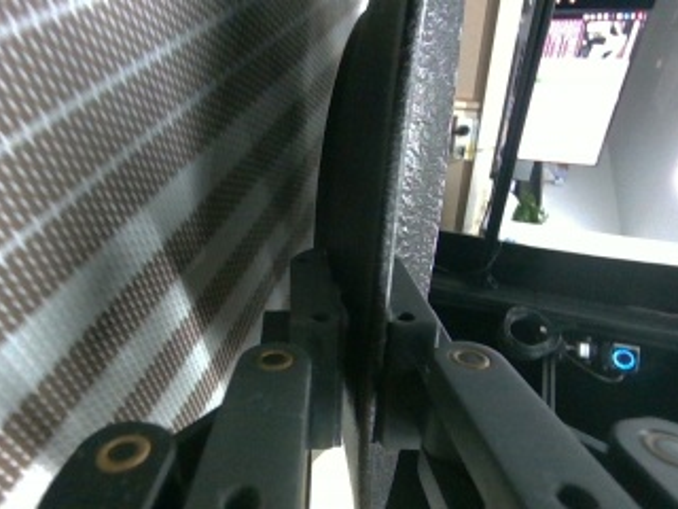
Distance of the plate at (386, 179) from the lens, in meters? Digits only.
0.079
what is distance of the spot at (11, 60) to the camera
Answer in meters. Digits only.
0.062
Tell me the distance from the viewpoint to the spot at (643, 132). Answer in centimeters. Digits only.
383.3
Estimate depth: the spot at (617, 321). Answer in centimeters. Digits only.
144.3
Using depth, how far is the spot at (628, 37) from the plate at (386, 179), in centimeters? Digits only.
186.2
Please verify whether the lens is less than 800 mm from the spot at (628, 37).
no
